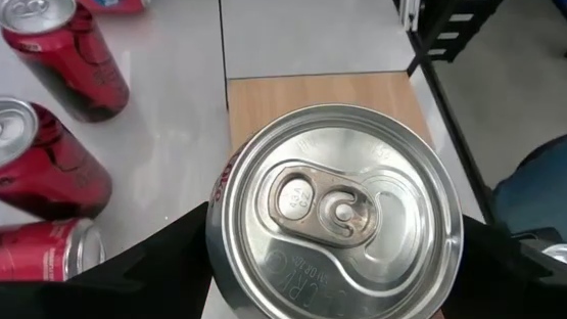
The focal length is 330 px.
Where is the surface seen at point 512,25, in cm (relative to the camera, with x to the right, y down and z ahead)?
(117.3, -68.9, 168.2)

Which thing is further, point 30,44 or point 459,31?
point 459,31

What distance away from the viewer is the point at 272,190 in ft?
0.271

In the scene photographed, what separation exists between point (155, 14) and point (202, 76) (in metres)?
0.115

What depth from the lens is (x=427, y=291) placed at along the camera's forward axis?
7.6 centimetres

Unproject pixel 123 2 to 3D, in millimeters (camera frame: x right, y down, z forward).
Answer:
(-185, -180, 375)

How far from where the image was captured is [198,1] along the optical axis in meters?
0.432

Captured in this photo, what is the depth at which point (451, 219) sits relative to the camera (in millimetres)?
81

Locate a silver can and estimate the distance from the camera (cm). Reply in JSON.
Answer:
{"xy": [334, 230], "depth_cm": 8.0}

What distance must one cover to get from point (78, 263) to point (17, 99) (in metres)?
0.118

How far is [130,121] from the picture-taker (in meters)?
0.347

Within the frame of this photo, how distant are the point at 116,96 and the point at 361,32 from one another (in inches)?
12.33

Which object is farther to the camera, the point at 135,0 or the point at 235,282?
the point at 135,0

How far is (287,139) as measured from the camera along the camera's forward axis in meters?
0.088

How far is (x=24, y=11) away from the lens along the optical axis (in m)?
0.242

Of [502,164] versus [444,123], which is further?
[502,164]

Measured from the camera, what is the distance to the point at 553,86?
153.0 cm
